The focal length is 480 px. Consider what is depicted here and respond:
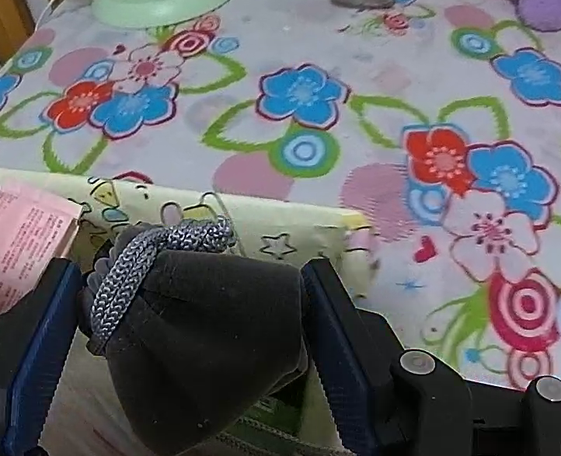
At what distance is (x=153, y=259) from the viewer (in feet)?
0.36

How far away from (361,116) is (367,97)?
0.03 metres

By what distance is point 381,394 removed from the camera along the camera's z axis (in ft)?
0.26

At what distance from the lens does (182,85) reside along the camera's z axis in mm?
383

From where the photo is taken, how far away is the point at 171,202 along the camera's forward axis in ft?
0.59

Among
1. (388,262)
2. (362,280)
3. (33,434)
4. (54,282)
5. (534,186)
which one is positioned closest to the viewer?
(33,434)

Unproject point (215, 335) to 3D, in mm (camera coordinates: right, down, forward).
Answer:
(-14, 24, 105)

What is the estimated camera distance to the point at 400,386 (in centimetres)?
8.1

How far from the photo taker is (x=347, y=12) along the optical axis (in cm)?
44.8

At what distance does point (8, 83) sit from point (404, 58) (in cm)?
38.1

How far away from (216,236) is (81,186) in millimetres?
93

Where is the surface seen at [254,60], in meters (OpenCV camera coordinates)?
(-0.020, -0.145, 0.400)

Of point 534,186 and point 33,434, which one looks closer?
point 33,434

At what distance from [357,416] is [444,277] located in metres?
0.20

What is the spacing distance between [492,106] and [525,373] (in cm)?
21.7

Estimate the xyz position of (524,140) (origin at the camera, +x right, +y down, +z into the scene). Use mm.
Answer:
(189, -57, 329)

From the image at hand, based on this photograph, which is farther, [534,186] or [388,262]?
[534,186]

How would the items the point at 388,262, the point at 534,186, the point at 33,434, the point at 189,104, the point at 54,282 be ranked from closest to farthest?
the point at 33,434 < the point at 54,282 < the point at 388,262 < the point at 534,186 < the point at 189,104

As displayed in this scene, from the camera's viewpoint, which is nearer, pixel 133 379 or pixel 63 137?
pixel 133 379

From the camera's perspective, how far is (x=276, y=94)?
368 millimetres

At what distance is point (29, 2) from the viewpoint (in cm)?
61.9

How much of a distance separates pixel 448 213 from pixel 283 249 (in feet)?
0.49

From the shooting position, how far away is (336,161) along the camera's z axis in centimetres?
32.4
